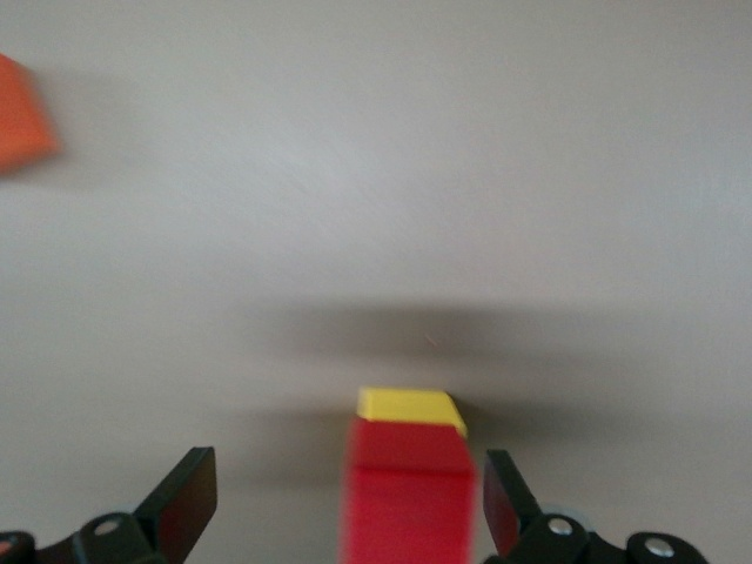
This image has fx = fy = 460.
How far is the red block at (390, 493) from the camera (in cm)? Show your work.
Physical span: about 4.9 cm
Opposite edges: (345, 490), (472, 499)
Span in pixels = sqrt((472 - 345)^2 + (499 - 490)^2) = 127 px
Depth = focal length * physical span / span in pixels = 460 * 4.9 / 127 = 17.7 cm
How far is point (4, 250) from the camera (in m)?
0.257
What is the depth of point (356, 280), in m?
0.262
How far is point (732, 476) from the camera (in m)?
0.276
